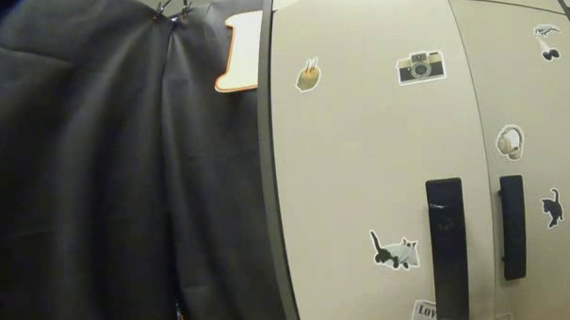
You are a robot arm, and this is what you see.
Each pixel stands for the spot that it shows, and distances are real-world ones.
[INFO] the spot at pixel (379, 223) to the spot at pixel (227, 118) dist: 24.4 inches
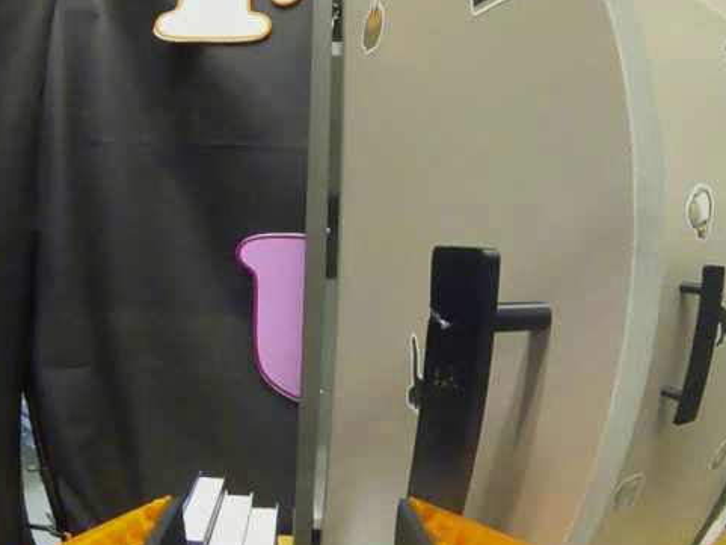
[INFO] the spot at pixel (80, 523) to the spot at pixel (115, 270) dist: 20.4 inches
